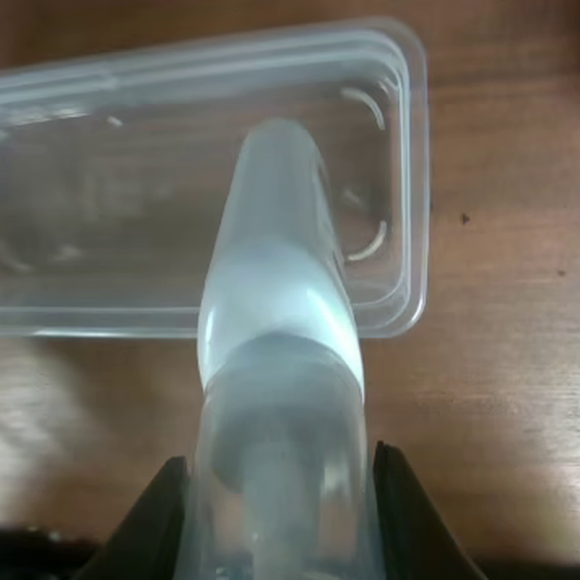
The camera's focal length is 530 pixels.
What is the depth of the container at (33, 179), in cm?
37.0
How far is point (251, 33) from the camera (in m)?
0.32
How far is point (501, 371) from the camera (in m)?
0.33
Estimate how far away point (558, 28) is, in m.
0.28
